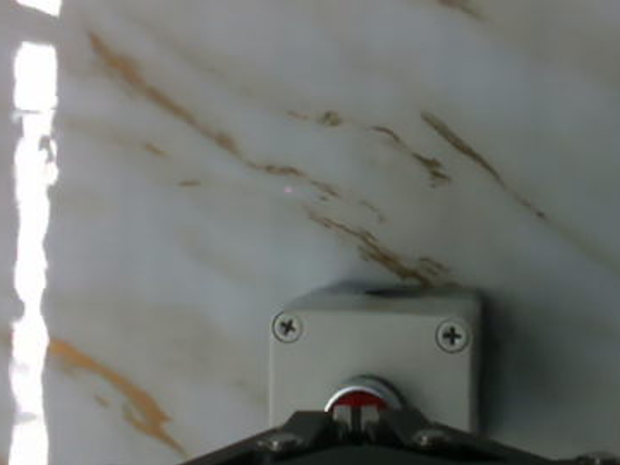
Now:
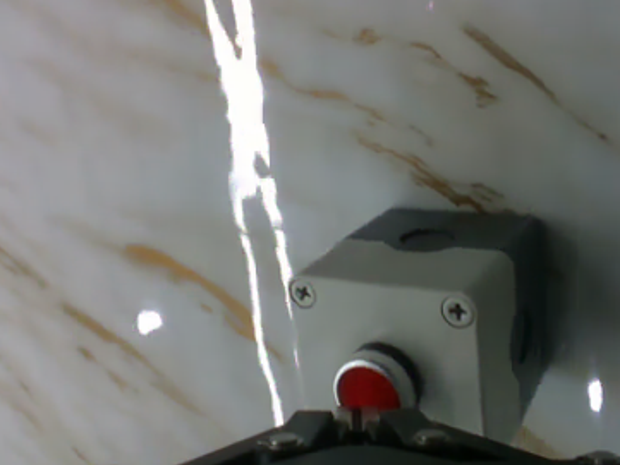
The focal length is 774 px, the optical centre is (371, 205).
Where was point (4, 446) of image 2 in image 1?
out of view
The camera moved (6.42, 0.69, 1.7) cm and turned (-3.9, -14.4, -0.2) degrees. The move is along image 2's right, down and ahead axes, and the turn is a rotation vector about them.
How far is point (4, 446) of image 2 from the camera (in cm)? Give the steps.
Same point in image 1: out of view, so can't triangulate
Depth: about 47.2 cm
